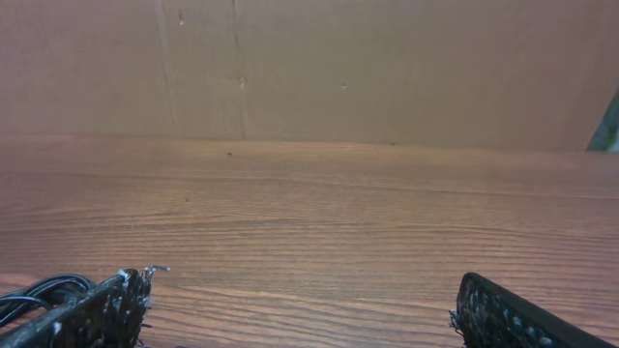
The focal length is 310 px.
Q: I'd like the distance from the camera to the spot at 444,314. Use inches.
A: That's 11 in.
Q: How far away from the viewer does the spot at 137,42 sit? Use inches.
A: Roughly 23 in from the viewpoint.
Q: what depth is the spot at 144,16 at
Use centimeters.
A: Estimated at 56 cm.
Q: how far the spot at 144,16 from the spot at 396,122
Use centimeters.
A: ~50 cm
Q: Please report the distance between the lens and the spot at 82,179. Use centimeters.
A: Roughly 51 cm from the viewpoint.
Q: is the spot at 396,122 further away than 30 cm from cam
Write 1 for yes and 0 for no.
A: 1
